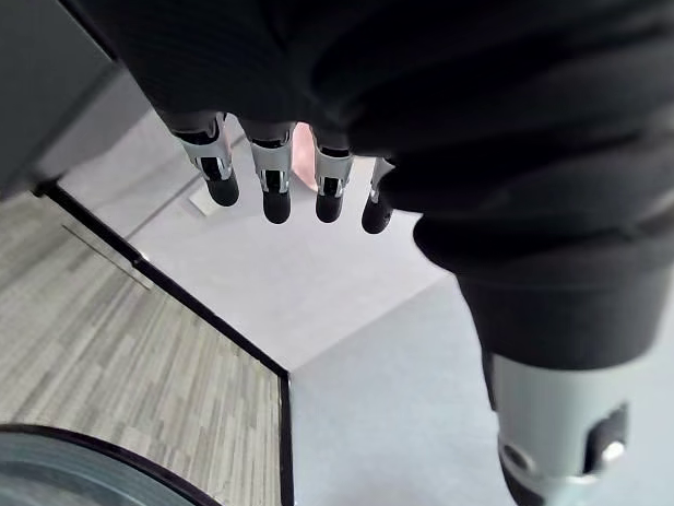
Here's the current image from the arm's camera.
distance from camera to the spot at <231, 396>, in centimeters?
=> 102.2 cm.
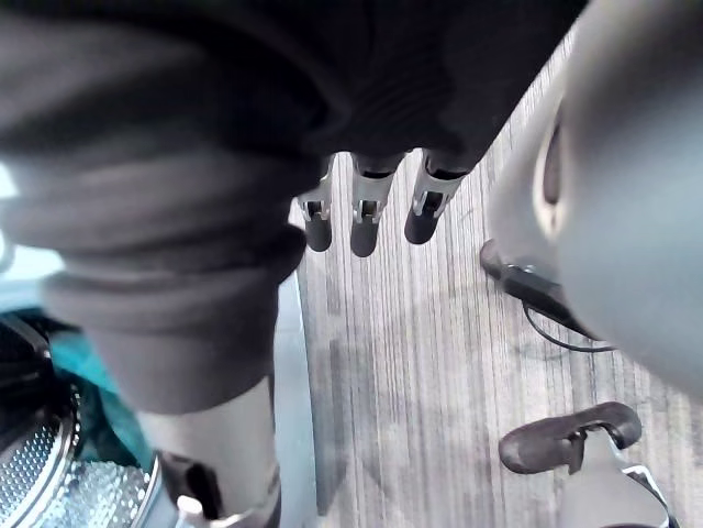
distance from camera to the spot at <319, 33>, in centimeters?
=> 4.7 cm.
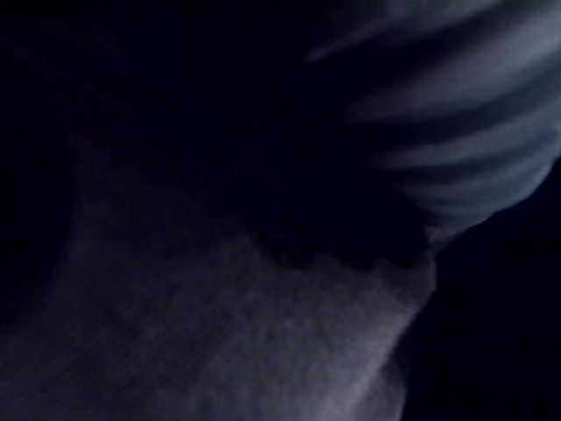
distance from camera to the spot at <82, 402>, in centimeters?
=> 7.7 cm.
